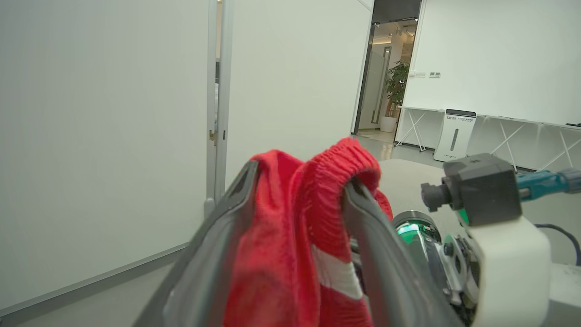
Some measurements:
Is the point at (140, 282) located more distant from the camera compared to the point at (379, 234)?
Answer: yes
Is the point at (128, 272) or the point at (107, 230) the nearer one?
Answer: the point at (107, 230)
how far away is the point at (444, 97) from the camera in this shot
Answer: 340.5 centimeters
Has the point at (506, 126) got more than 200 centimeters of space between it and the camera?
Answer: yes
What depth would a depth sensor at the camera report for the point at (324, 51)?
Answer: 111.5 centimeters
